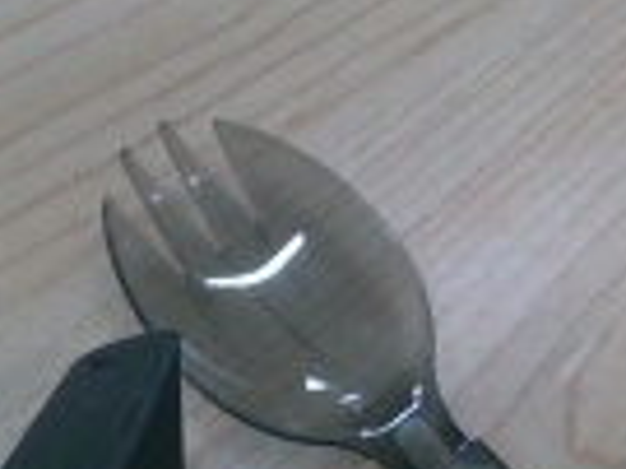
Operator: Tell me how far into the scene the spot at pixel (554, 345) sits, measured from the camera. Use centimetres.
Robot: It's roughly 13.4 cm from the lens.
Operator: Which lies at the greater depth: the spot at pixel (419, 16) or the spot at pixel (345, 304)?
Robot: That would be the spot at pixel (419, 16).
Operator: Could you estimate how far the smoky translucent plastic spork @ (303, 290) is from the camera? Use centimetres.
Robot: Somewhere near 13.0 cm.
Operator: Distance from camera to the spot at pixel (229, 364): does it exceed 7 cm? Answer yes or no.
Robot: Yes.
